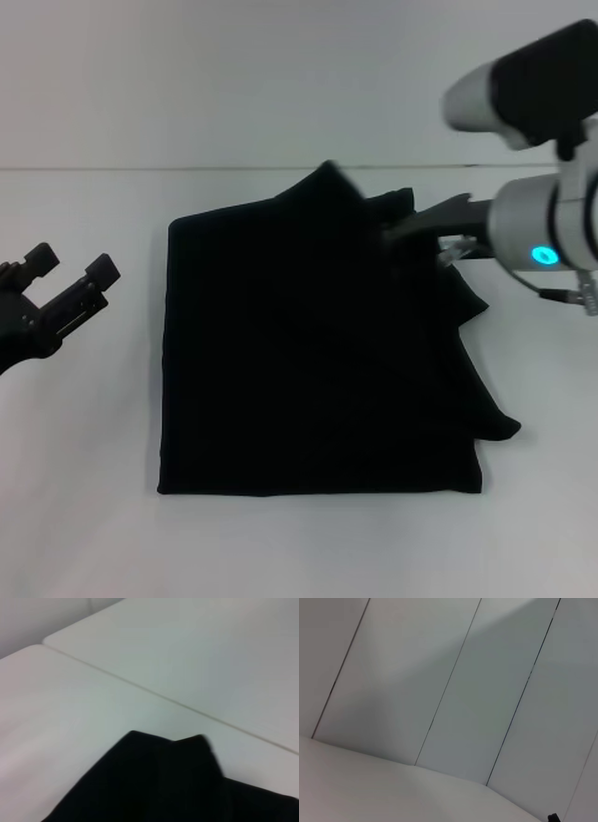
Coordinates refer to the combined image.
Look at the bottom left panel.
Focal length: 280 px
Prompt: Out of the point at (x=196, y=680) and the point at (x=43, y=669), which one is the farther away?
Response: point at (x=43, y=669)

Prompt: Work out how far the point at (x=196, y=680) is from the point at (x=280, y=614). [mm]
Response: 311

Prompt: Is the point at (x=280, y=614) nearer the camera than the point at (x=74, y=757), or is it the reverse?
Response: point at (x=74, y=757)

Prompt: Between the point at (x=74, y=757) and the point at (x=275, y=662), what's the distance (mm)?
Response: 375

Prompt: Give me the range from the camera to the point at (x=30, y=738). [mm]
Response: 412

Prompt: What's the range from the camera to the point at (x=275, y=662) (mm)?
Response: 503

